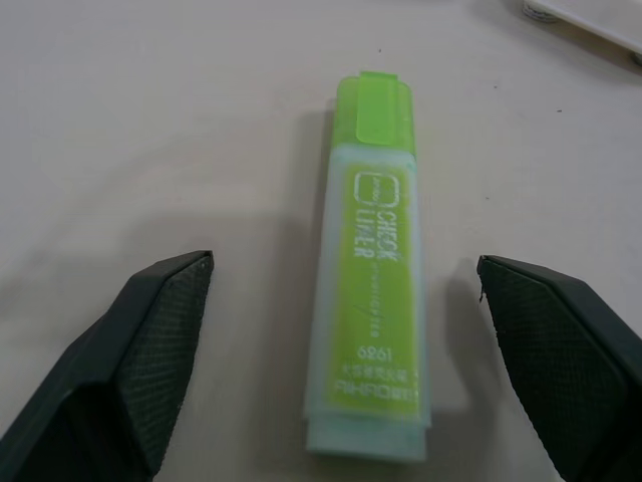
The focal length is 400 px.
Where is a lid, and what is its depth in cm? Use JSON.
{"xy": [373, 114], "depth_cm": 11.5}
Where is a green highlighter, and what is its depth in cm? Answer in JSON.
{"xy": [366, 397], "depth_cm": 7.4}
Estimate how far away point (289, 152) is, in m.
0.13
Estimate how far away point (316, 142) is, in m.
0.13
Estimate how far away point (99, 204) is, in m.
0.11
